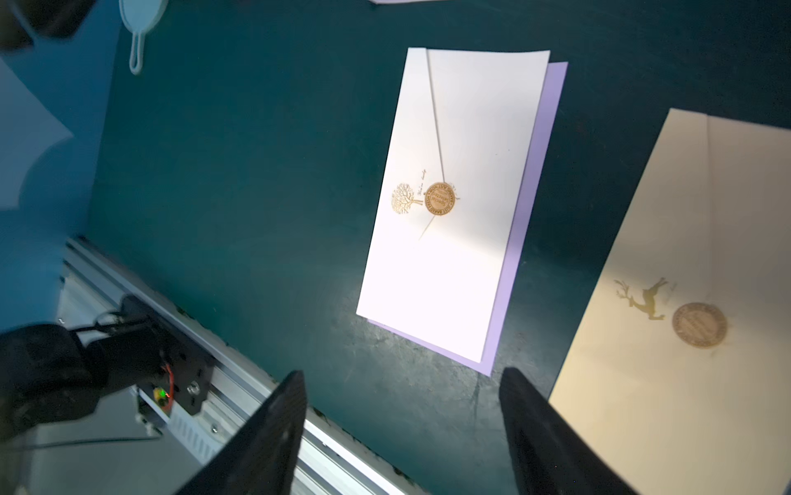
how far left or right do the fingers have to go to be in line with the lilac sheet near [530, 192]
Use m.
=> Estimate: 0.098 m to the right.
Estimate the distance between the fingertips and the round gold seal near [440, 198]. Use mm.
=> Around 161 mm, I'd say.
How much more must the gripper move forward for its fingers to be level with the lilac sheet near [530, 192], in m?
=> 0.136 m more.
